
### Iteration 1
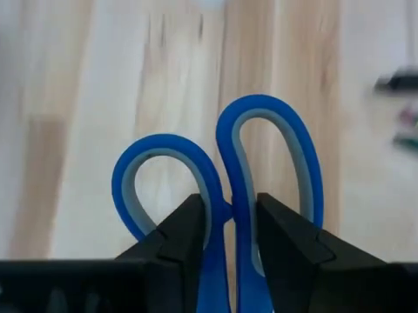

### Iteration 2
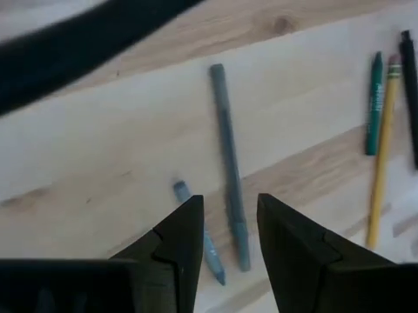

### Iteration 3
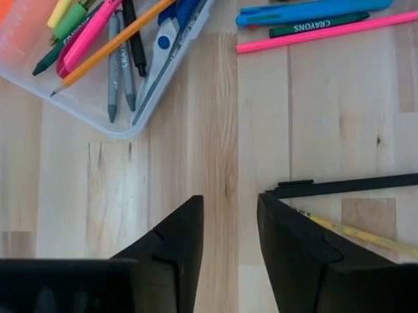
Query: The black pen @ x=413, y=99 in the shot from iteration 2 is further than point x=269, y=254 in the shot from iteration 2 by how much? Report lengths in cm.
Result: 16.9
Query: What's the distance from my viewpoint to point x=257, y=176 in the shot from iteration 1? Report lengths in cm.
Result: 17.3
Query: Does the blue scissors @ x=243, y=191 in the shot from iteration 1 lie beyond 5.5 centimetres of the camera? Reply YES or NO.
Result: YES
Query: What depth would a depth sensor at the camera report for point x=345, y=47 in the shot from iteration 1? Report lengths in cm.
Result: 18.7
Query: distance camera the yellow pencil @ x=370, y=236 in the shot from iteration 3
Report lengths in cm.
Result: 23.2
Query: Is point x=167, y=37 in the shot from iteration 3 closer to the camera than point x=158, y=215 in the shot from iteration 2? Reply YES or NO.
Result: NO
